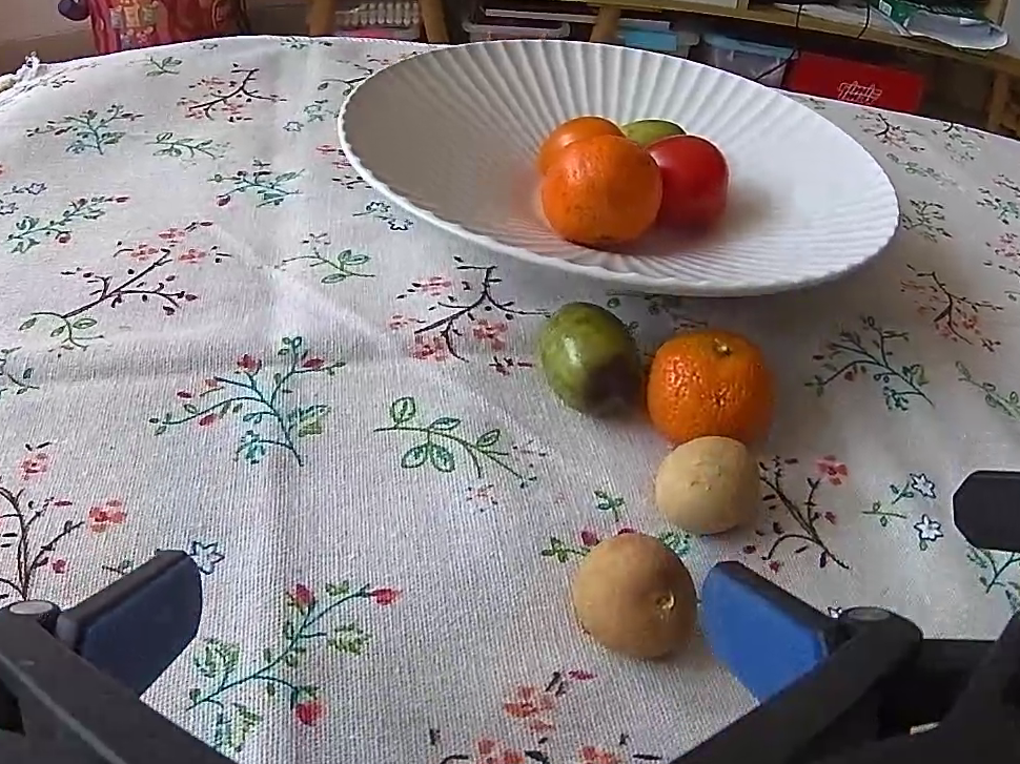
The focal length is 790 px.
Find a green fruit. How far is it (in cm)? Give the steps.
Location: (590, 358)
Opposite edges: (563, 307), (615, 411)
Apparent size = √((615 − 563)² + (411 − 307)²) = 116 px
True size ≈ 3.2 cm
Distance from the camera = focal length × true size / apparent size = 790 × 3.2 / 116 = 21.8 cm
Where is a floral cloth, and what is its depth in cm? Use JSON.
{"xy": [135, 321], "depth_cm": 23.8}
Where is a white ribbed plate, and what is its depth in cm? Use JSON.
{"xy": [444, 130], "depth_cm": 30.0}
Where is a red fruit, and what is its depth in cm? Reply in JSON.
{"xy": [695, 168], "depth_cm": 26.9}
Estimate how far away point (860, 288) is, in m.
0.270
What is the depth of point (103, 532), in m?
0.178
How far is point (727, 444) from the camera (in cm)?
18.5
